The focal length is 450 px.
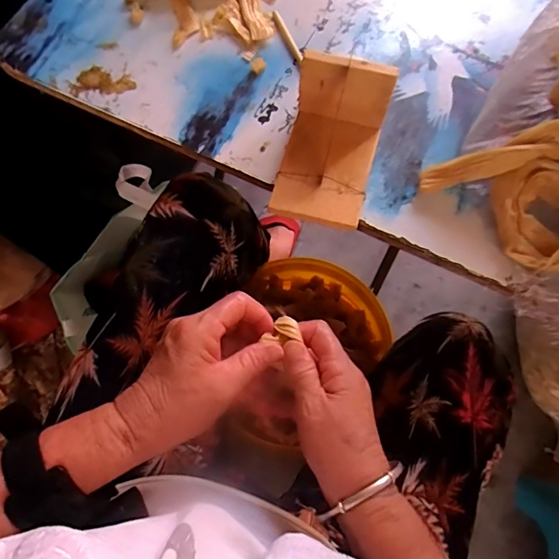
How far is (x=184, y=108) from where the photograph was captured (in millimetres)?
402

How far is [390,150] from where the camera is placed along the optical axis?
392 mm

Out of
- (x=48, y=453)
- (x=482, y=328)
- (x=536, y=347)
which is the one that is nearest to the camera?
(x=48, y=453)

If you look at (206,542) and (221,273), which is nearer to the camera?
(206,542)

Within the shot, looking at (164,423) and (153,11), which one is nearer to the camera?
(164,423)

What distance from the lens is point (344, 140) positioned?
381mm

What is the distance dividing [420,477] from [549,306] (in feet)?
0.611

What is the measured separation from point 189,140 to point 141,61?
3.96 inches

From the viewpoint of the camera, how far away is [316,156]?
1.229 feet

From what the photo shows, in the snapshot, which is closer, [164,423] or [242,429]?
[164,423]

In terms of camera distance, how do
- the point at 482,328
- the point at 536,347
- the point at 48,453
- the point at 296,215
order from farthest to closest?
the point at 536,347, the point at 482,328, the point at 296,215, the point at 48,453

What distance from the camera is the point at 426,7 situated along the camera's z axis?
44.4cm

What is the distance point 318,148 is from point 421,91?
12.1cm

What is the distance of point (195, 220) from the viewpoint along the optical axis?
0.405 metres

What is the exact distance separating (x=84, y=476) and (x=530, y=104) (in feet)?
1.513

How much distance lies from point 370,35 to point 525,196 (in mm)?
215

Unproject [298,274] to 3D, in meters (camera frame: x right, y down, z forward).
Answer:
(0.029, -0.008, 0.684)

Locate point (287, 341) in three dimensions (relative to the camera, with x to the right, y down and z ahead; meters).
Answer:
(0.006, 0.047, 0.334)

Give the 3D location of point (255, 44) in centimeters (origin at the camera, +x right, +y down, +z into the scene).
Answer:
(-2.3, -22.3, 42.5)

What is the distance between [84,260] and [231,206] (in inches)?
12.90

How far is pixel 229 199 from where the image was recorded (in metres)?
0.428

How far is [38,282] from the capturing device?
30.25 inches

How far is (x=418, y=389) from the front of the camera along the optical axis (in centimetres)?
45.7
